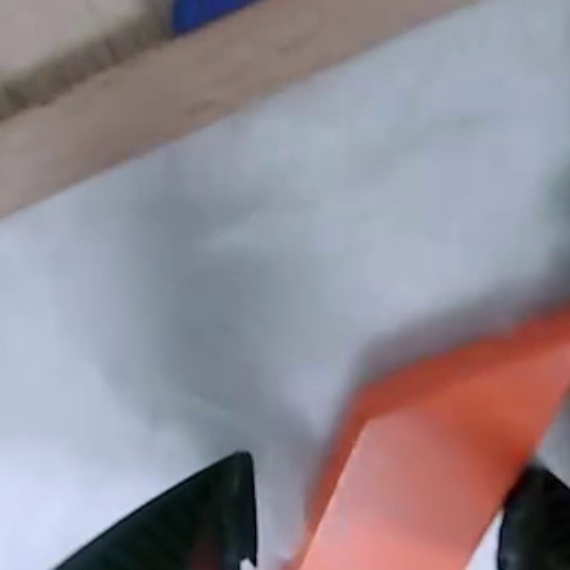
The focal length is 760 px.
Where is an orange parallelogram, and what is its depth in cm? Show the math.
Location: (444, 473)
Opposite edges: (343, 423), (497, 514)
Size in pixels = sqrt((497 - 343)**2 + (514 - 423)**2) = 179 px
True size ~ 2.9 cm
Distance from the camera = focal length * true size / size in pixels = 760 * 2.9 / 179 = 12.3 cm
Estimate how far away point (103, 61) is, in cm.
9.5
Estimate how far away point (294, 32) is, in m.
0.092
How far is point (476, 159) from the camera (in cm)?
9.8
